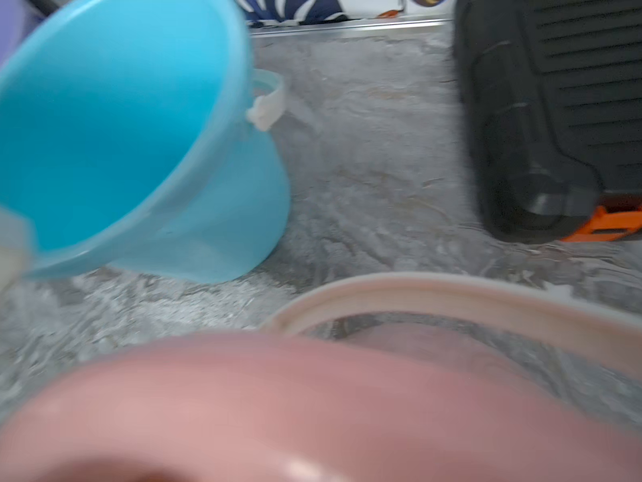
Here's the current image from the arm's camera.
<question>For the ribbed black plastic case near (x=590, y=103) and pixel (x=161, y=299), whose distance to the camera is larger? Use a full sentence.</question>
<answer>Of the ribbed black plastic case near (x=590, y=103) and pixel (x=161, y=299), the more remote from the camera is pixel (x=161, y=299).</answer>
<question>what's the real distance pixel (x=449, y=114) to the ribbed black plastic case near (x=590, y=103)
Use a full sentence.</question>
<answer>The direct distance between pixel (x=449, y=114) and the ribbed black plastic case near (x=590, y=103) works out to 5.1 in.</answer>
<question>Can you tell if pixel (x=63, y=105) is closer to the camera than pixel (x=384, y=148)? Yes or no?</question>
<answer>Yes.</answer>
